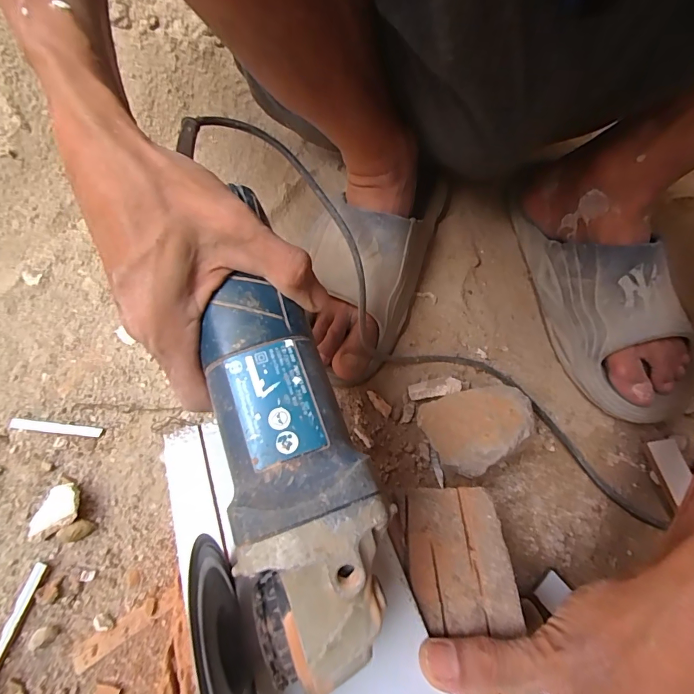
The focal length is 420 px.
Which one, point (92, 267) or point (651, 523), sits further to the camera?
point (92, 267)

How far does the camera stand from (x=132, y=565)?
0.309m

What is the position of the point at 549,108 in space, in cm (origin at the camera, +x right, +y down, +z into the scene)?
(13.9, -16.4, 28.8)

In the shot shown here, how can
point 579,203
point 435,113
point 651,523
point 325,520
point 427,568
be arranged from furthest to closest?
1. point 579,203
2. point 651,523
3. point 435,113
4. point 427,568
5. point 325,520

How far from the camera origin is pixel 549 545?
0.333 meters

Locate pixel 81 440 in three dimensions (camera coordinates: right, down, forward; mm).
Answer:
(-223, 79, 348)

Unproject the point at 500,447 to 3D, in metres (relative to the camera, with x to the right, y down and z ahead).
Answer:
(0.114, 0.075, 0.311)

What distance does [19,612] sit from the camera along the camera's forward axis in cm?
27.7

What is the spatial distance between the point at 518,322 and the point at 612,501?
7.21 inches

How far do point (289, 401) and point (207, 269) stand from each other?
0.078 metres

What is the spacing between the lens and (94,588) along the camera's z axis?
29.8cm

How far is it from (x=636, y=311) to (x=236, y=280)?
350 millimetres

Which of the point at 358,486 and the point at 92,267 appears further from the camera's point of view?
the point at 92,267

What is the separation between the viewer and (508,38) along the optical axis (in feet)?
0.752

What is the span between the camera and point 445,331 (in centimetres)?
42.6

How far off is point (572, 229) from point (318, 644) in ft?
1.328

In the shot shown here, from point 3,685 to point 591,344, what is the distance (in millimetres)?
506

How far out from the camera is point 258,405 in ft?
0.649

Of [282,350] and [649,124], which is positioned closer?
[282,350]

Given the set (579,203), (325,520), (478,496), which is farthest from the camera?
(579,203)

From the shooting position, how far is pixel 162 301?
0.196 metres

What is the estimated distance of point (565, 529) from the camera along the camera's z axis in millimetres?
341

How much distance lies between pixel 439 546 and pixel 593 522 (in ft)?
0.560
